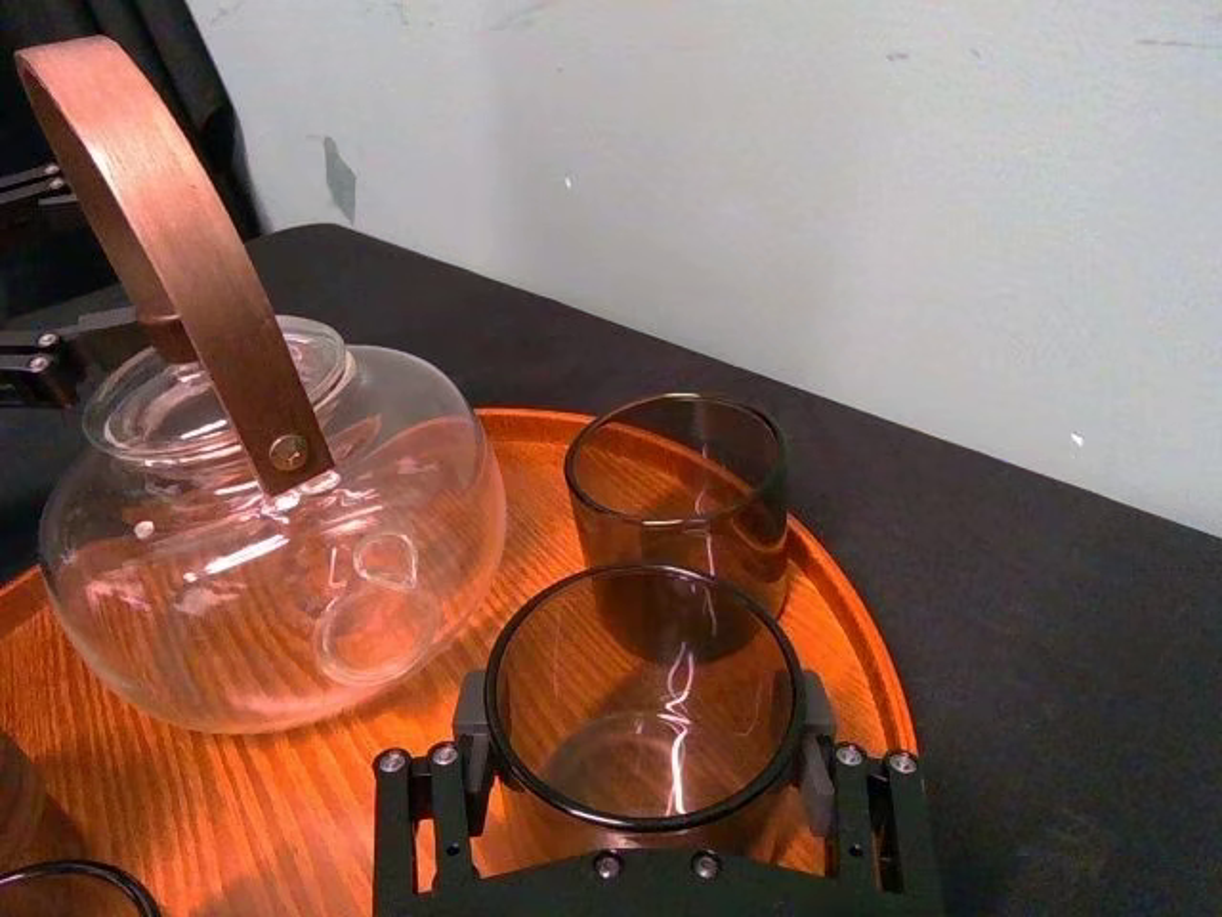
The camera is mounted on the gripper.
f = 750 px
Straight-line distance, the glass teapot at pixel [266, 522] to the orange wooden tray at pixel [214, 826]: 0.09 m.
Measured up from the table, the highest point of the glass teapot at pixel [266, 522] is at 0.18 m.
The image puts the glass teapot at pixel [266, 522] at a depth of 0.20 m.
